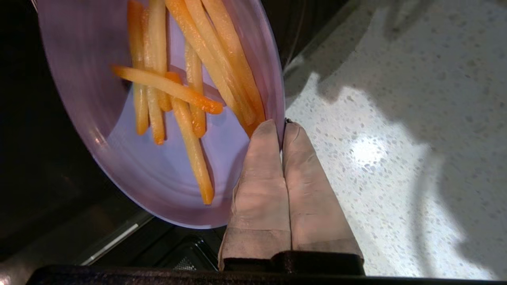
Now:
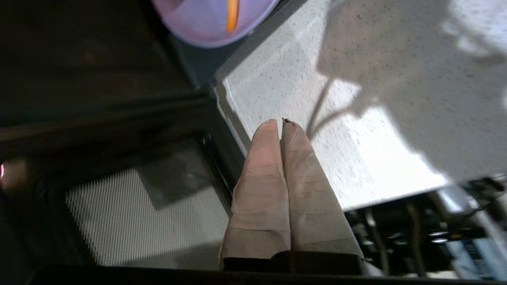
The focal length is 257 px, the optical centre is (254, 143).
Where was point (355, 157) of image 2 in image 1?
[377, 258]
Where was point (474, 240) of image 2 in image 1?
out of view
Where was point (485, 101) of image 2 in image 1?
out of view
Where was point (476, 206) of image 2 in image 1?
out of view
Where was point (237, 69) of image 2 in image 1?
hidden
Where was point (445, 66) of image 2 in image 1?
[486, 177]
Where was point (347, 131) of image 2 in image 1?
[361, 231]
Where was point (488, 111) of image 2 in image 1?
out of view
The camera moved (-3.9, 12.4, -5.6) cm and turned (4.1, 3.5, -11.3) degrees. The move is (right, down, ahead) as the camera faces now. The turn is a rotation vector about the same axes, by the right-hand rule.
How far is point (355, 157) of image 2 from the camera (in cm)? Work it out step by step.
Match in image 1: (377, 258)
Lens distortion: small
With the camera's turn undone = (377, 258) rotated by (-4.1, -3.5, 11.3) degrees = (336, 299)
Disparity in y = 299 - 157 = 142 px
Pixels from centre = 299 - 143 = 156 px
Depth = (focal length × move down - pixels from centre × move ahead) / disparity = (257 × 12.4 - 156 × (-5.6)) / 142 = (3186.8 - (-873.6)) / 142 = 4060.4 / 142 = 28.6 cm
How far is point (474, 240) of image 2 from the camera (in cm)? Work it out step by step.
Match in image 1: out of view, so can't triangulate
Estimated depth ≈ 73.3 cm
